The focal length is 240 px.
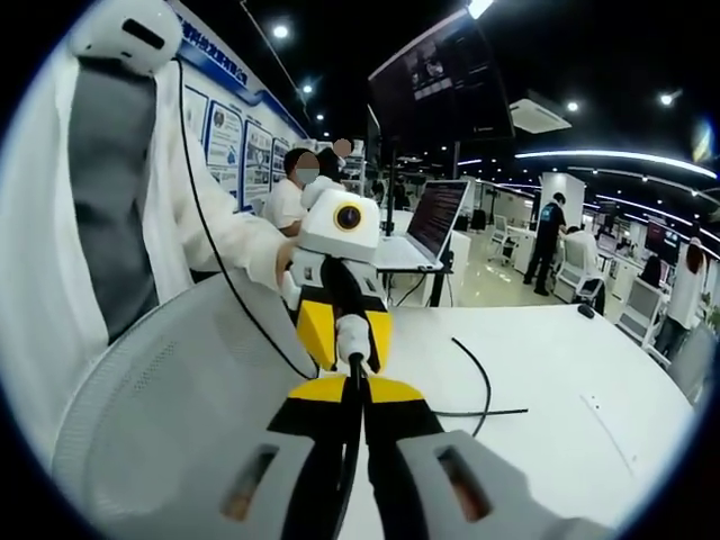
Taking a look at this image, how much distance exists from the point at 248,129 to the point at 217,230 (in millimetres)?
2665

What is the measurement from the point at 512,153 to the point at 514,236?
2.060m

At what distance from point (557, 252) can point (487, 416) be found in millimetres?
3408

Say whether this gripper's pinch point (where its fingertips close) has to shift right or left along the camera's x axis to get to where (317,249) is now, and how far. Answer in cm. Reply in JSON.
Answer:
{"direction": "left", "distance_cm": 4.3}

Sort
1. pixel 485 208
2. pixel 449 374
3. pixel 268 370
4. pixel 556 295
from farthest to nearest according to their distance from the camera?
pixel 485 208 > pixel 556 295 > pixel 449 374 > pixel 268 370

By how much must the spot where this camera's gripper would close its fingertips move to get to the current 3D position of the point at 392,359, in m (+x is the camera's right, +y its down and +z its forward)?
(0.064, 0.123, 0.345)

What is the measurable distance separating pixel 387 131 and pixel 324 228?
2.689ft

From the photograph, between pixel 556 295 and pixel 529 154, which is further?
pixel 529 154

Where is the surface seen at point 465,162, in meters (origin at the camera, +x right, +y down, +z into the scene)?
(2.435, -2.516, 4.685)

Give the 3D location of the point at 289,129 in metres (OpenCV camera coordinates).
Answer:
(-1.233, -2.491, 3.515)

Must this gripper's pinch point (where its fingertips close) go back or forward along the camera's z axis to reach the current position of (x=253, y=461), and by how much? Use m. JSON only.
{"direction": "back", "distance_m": 0.081}

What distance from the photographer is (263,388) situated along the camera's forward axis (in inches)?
11.11

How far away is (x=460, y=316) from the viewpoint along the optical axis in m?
0.654

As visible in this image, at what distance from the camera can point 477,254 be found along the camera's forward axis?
445.5 cm

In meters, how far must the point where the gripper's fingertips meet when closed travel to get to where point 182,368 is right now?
0.196

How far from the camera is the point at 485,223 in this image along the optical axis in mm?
4939

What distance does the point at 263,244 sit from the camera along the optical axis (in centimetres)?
29.8

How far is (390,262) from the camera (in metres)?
0.633

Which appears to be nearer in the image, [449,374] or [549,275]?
[449,374]

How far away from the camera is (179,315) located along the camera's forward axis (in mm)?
194

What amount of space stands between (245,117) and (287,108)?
4.328 ft

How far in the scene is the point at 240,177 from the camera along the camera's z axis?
2230 mm

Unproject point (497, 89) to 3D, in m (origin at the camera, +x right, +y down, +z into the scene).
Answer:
(0.297, -0.391, 0.330)

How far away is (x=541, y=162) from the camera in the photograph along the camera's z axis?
3.931 meters

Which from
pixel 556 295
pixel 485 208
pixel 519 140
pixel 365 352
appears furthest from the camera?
pixel 485 208

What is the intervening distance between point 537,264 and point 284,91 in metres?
4.566

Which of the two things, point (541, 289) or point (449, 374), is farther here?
point (541, 289)
